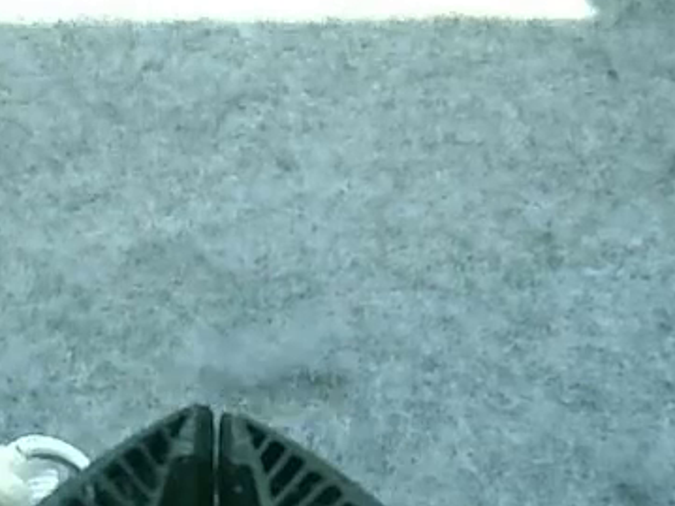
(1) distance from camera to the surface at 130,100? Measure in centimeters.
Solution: approximately 24.0 cm
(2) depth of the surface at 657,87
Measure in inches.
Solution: approximately 10.7 in
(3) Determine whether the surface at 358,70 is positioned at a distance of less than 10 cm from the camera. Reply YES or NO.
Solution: NO
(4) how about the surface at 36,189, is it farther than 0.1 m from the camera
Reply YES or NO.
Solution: YES
